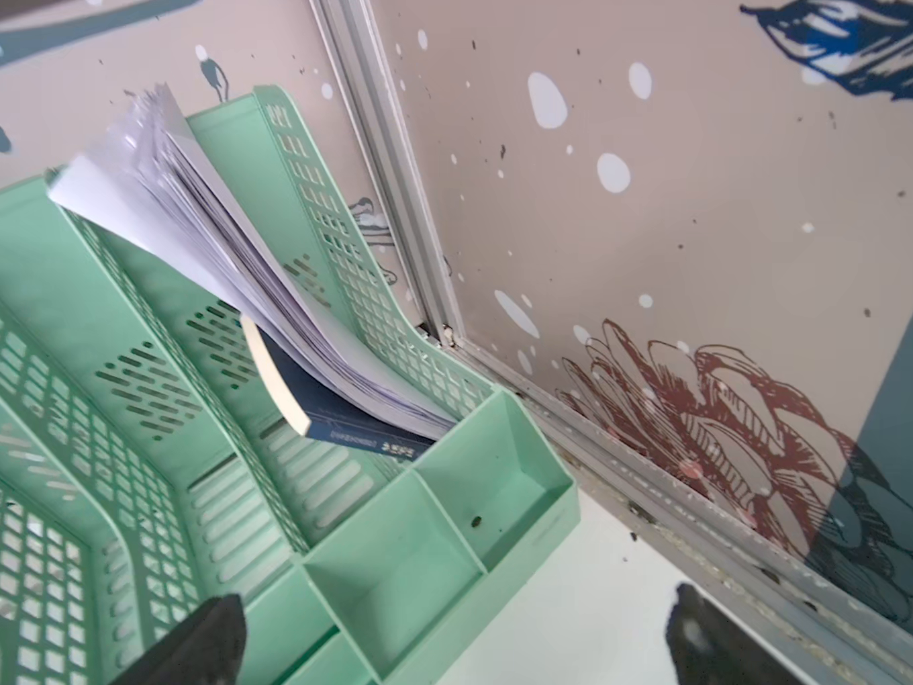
[request] In which lateral direction, left or right, does the mint-green organiser located at (392, 577) sit relative to the gripper?
[reply] Left.
[request] Which direction and how far sideways to align the fingertips with the dark blue book located at (356, 436)?
[reply] Left: 5.5 cm.
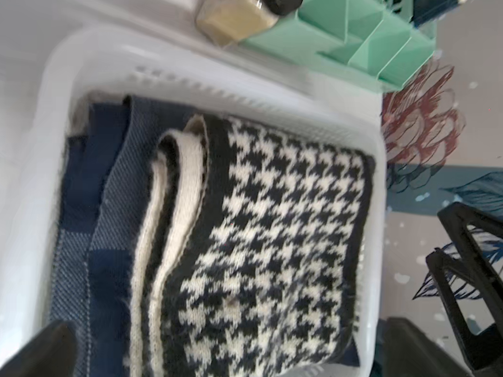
[request] In which lateral direction, left or right, does the scarf located at (265, 245) sit relative to the gripper?
[reply] Right.
